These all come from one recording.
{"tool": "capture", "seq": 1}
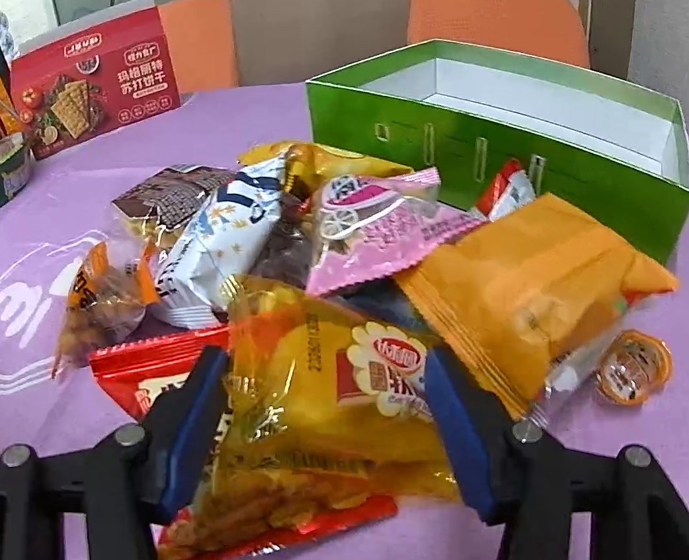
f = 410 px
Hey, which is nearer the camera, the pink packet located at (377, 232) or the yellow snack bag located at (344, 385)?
The yellow snack bag.
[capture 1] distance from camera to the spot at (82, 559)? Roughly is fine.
11 cm.
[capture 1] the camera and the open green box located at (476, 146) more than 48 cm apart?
No.
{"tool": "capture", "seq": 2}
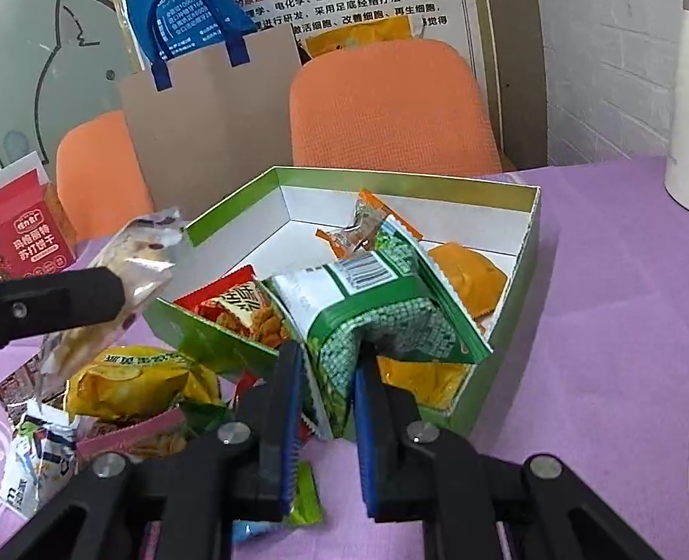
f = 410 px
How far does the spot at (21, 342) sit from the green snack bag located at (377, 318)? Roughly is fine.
47 cm.
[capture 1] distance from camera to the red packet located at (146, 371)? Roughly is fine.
14 cm.
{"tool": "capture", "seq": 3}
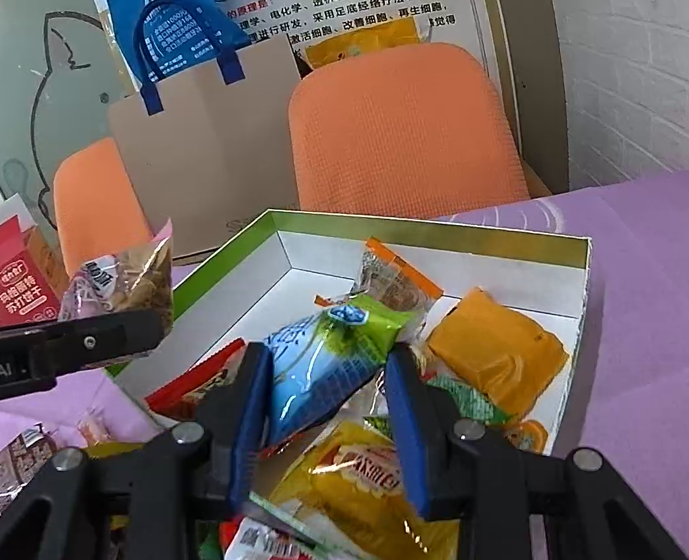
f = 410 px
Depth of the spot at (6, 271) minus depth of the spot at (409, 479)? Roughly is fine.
31 cm.
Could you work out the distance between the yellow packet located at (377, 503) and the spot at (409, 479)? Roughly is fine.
10 cm.
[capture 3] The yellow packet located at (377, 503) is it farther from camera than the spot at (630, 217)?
No.
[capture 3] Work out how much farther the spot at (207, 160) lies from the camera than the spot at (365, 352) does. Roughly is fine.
62 cm.
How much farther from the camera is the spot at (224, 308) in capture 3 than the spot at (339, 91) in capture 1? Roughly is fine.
7 cm.
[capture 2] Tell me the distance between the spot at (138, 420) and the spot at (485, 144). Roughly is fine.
67 cm.
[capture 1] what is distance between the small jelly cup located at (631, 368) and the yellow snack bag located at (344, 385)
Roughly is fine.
13 cm.
